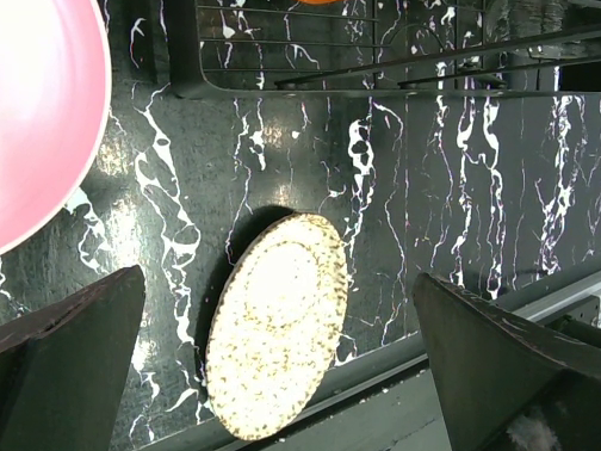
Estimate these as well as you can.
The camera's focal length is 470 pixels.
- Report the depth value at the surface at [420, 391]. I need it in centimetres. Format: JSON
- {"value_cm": 46.4}
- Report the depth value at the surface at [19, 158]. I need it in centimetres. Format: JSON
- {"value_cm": 23.3}
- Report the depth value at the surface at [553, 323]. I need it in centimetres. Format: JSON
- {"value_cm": 58.1}
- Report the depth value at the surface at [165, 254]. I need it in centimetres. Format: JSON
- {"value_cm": 29.4}
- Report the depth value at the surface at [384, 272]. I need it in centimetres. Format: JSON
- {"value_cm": 40.9}
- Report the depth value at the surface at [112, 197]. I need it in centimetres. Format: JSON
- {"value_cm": 27.0}
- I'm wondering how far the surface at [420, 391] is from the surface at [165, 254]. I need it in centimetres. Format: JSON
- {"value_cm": 30.4}
